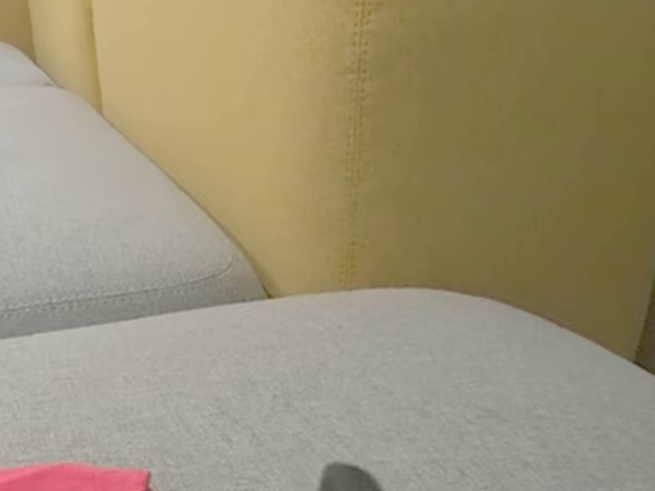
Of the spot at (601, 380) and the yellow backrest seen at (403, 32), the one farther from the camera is the yellow backrest seen at (403, 32).
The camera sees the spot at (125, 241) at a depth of 69.1 cm.
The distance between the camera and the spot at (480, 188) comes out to 67.2 cm.
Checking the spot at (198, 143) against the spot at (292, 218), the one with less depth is the spot at (292, 218).
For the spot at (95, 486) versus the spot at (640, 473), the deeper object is the spot at (640, 473).
